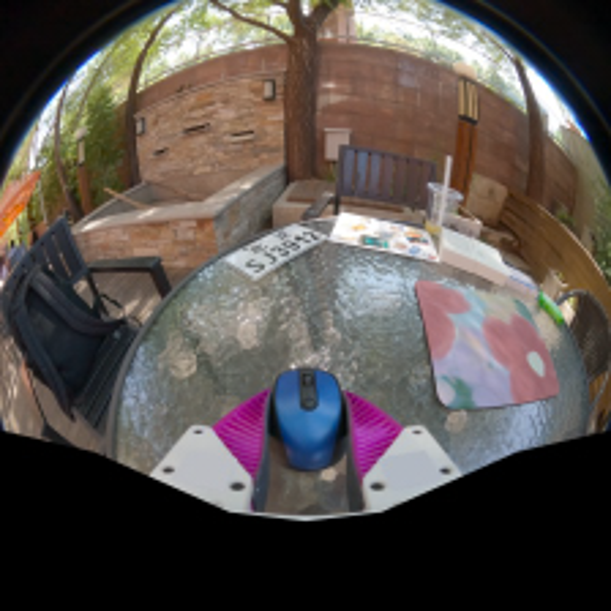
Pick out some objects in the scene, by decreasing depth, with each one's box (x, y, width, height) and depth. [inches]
black chair: [303, 145, 133, 76], 37.9 in
white book: [330, 213, 109, 49], 17.7 in
plastic cup: [426, 183, 38, 52], 17.5 in
white book: [439, 226, 71, 60], 14.5 in
license plate: [226, 224, 101, 57], 14.4 in
floral mouse pad: [415, 281, 144, 128], 9.1 in

